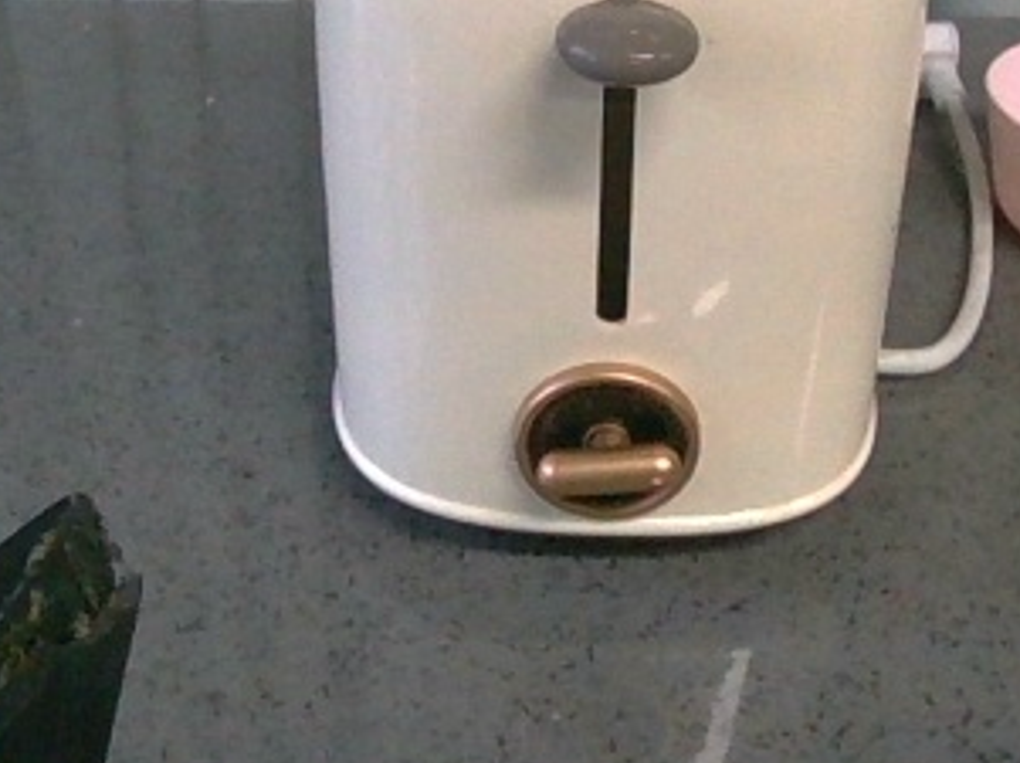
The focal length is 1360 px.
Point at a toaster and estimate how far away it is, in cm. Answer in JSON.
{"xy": [618, 25], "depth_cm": 22.4}
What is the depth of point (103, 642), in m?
0.09
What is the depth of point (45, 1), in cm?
63.9
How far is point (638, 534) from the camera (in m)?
0.30
